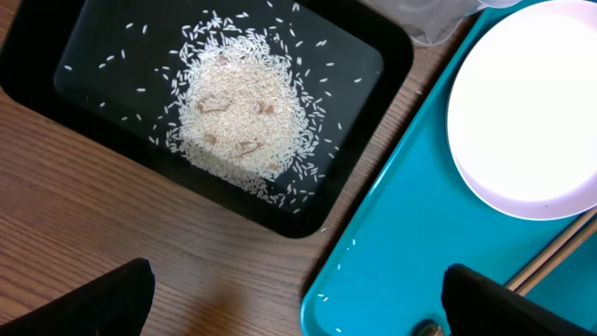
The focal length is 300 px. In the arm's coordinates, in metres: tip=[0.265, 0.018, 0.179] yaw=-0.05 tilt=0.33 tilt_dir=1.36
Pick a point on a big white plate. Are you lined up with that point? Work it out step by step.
Big white plate: at (523, 104)
Spot straight below the gripper: (287, 179)
Error right in the picture ≈ 0.212 m
Error up in the picture ≈ 0.070 m
Picture right, in the arm's axes = (cos(yaw), sin(yaw)) = (cos(-0.05), sin(-0.05)) = (0.999, -0.050)
Picture up, in the arm's axes = (-sin(yaw), cos(yaw)) = (0.050, 0.999)
Move = error right * picture right + error up * picture up = 0.212 * (0.999, -0.050) + 0.070 * (0.050, 0.999) = (0.215, 0.059) m
Goal = tip + move = (0.265, 0.018) + (0.215, 0.059) = (0.480, 0.077) m
Distance to move = sqrt(0.215^2 + 0.059^2) = 0.223 m
Lined up (within 0.02 m)? 0.223 >= 0.02, so no
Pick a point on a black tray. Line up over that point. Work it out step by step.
Black tray: at (38, 37)
Spot straight below the gripper: (287, 179)
Error right in the picture ≈ -0.192 m
Error up in the picture ≈ 0.114 m
Picture right, in the arm's axes = (cos(yaw), sin(yaw)) = (cos(-0.05), sin(-0.05)) = (0.999, -0.050)
Picture up, in the arm's axes = (-sin(yaw), cos(yaw)) = (0.050, 0.999)
Move = error right * picture right + error up * picture up = -0.192 * (0.999, -0.050) + 0.114 * (0.050, 0.999) = (-0.186, 0.123) m
Goal = tip + move = (0.265, 0.018) + (-0.186, 0.123) = (0.079, 0.141) m
Distance to move = sqrt((-0.186)^2 + 0.123^2) = 0.223 m
Already lined up (within 0.02 m)? 0.223 >= 0.02, so no
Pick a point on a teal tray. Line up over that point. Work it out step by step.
Teal tray: at (423, 227)
Spot straight below the gripper: (287, 179)
Error right in the picture ≈ 0.131 m
Error up in the picture ≈ -0.048 m
Picture right, in the arm's axes = (cos(yaw), sin(yaw)) = (cos(-0.05), sin(-0.05)) = (0.999, -0.050)
Picture up, in the arm's axes = (-sin(yaw), cos(yaw)) = (0.050, 0.999)
Move = error right * picture right + error up * picture up = 0.131 * (0.999, -0.050) + (-0.048) * (0.050, 0.999) = (0.128, -0.055) m
Goal = tip + move = (0.265, 0.018) + (0.128, -0.055) = (0.393, -0.037) m
Distance to move = sqrt(0.128^2 + (-0.055)^2) = 0.139 m
Already lined up (within 0.02 m)? 0.139 >= 0.02, so no
